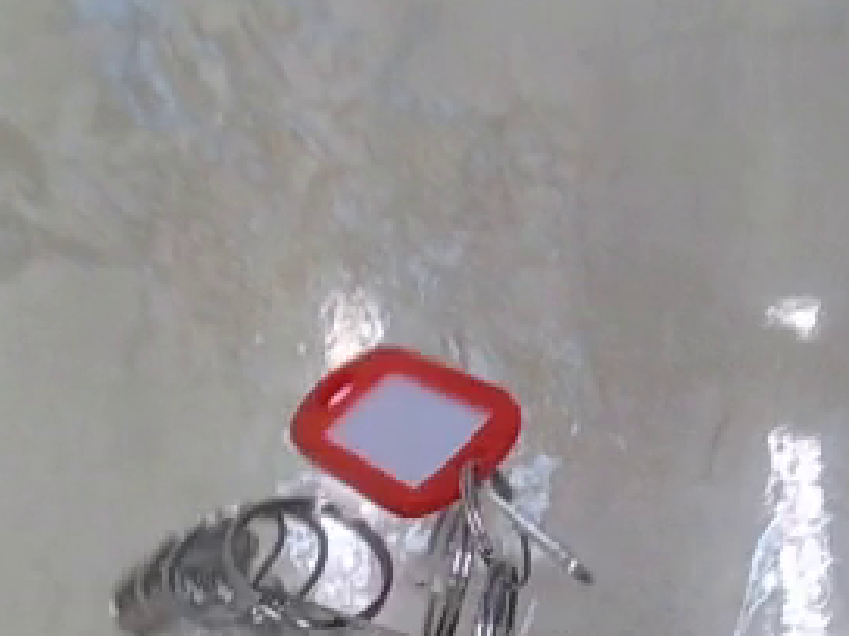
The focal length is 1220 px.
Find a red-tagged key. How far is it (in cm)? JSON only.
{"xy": [391, 419], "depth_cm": 17.1}
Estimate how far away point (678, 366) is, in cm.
33.8
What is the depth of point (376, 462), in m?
0.167
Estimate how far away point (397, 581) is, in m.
0.321
